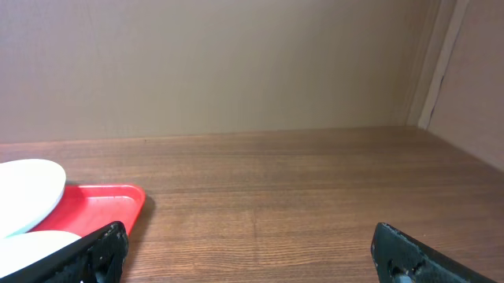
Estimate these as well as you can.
Fingertips to the tray, what's the distance in millimetres? Write "null" for anything that's not in the picture. Around 373 millimetres.
